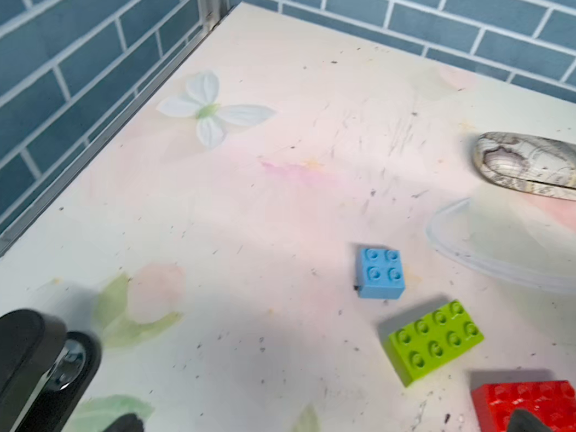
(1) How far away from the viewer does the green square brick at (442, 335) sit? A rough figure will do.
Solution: approx. 26 centimeters
